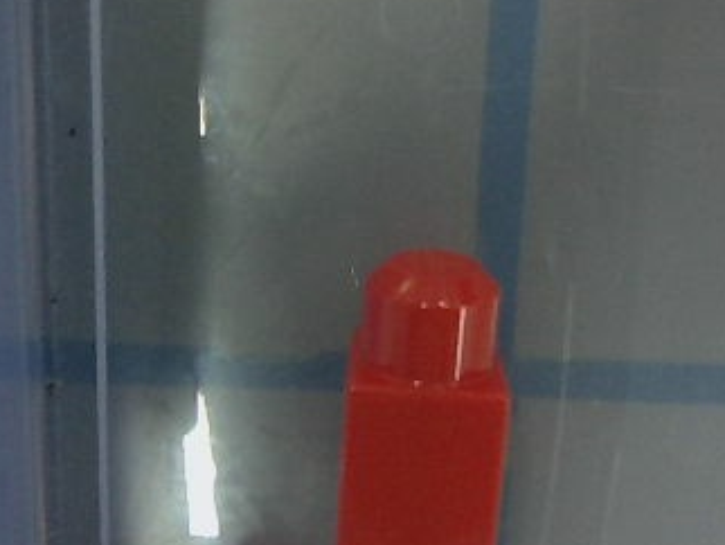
Is the camera more than 50 centimeters away from the spot at column 165, row 429? Answer in JSON. Answer: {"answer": false}
From the camera, how far is the spot at column 649, row 523, in centimetres? Answer in JSON. Answer: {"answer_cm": 24.4}
how far the spot at column 687, row 530 from the spot at column 408, row 57
(in centimetres) Answer in JSON. Answer: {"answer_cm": 12.8}
Find the distance between the spot at column 660, row 262 and the camera. (in centimetres) Answer in JSON. Answer: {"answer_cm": 22.4}
